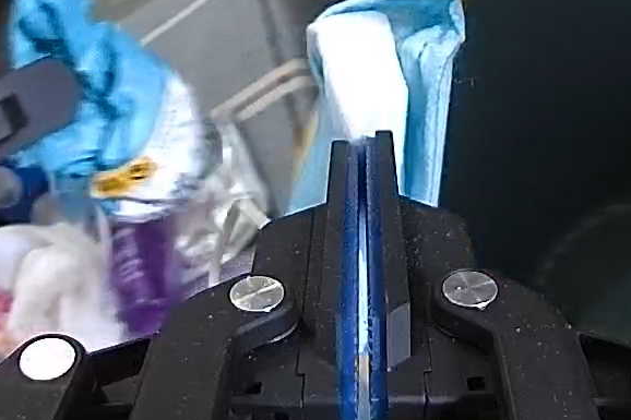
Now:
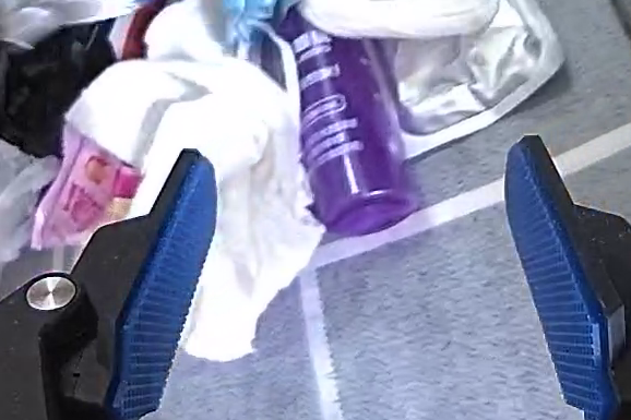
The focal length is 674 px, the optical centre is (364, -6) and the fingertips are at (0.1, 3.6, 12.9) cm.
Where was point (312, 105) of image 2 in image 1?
[119, 252]
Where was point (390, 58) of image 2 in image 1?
[172, 222]
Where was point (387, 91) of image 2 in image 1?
[168, 243]
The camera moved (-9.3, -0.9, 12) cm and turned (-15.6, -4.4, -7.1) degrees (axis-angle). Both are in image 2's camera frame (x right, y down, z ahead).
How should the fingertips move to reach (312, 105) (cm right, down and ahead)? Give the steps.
In image 1: (119, 252)
Lens distortion: too large to triangulate
Depth by eye ~ 22.4 cm
Right of the camera = (x - centre x) * depth / focal length = (312 - 364) * 22.4 / 674 = -1.7 cm
Down from the camera = (y - centre y) * depth / focal length = (105 - (-6)) * 22.4 / 674 = 3.7 cm
From the fingertips = (right, down, depth) - fingertips = (-1.7, 3.7, 22.4) - (0.1, 3.6, 12.9) = (-1.8, 0.1, 9.5) cm
Between the fingers? no
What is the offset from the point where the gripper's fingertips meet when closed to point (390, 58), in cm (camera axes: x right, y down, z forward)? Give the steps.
In image 1: (172, 222)
Lens distortion: too large to triangulate
Depth by eye ~ 24.4 cm
Right of the camera = (x - centre x) * depth / focal length = (390 - 364) * 24.4 / 674 = 0.9 cm
Down from the camera = (y - centre y) * depth / focal length = (58 - (-6)) * 24.4 / 674 = 2.3 cm
From the fingertips = (right, down, depth) - fingertips = (0.9, 2.3, 24.4) - (0.1, 3.6, 12.9) = (0.8, -1.3, 11.5) cm
Between the fingers? no
